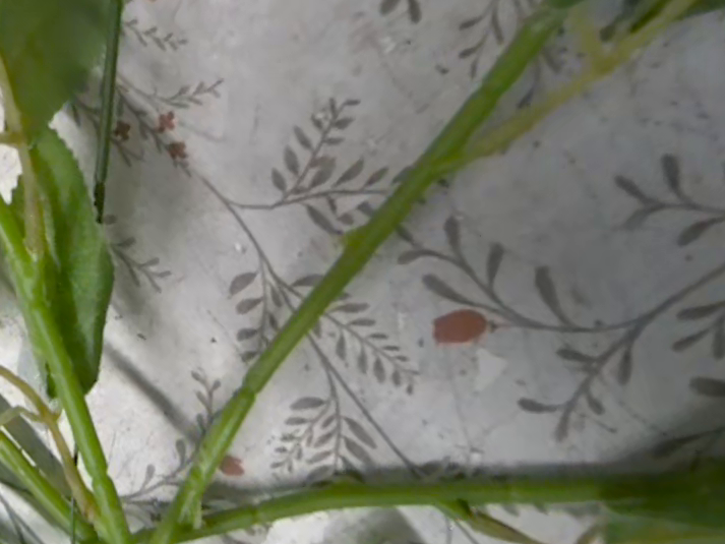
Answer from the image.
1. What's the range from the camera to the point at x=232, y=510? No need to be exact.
approximately 17 centimeters
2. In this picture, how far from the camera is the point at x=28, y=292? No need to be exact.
approximately 13 centimeters
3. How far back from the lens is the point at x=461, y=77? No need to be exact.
approximately 16 centimeters
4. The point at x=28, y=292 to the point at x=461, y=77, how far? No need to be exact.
approximately 10 centimeters
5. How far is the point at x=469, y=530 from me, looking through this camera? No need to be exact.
approximately 19 centimeters
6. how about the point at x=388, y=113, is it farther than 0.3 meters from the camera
no
